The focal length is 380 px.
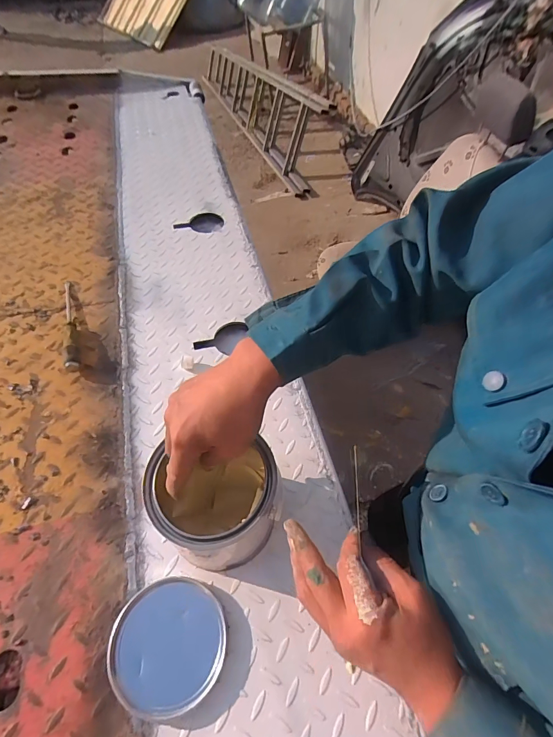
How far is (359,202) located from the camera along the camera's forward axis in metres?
2.256

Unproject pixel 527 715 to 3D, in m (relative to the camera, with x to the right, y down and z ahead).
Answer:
(0.198, 0.273, 0.297)

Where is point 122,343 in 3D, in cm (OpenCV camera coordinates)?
(-29.9, -4.9, 73.3)

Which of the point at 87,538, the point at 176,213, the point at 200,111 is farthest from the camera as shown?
the point at 200,111

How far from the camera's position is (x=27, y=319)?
0.751m

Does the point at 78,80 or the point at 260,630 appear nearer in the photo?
the point at 260,630

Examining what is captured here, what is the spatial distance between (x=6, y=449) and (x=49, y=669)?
315 mm

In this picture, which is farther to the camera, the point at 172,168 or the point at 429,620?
the point at 172,168

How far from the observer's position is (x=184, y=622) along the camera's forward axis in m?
0.470

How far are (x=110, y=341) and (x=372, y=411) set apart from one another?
3.826 ft

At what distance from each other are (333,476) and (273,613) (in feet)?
0.669

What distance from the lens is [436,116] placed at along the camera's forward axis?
179.4 centimetres

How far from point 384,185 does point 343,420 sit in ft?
4.304

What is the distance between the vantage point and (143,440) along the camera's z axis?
2.022 feet

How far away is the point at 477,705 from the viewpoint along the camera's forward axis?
0.301 meters

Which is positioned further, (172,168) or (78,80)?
(78,80)

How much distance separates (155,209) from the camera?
997 millimetres

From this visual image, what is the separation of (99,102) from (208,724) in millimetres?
1764

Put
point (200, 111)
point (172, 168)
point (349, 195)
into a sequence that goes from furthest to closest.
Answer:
point (349, 195) > point (200, 111) > point (172, 168)

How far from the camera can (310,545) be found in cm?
36.7

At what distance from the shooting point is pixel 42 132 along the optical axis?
120.1 centimetres

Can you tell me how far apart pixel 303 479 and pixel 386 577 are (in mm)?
243

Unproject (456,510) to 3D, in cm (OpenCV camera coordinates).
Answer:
(16.2, 12.8, 33.9)
